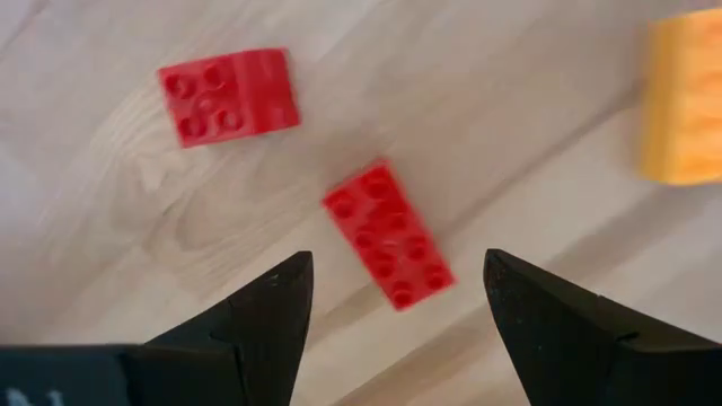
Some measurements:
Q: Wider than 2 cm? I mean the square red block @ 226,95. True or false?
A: True.
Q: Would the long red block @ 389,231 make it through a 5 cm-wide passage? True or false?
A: True.
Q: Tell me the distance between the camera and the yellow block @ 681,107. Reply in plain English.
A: Approximately 13.5 cm.
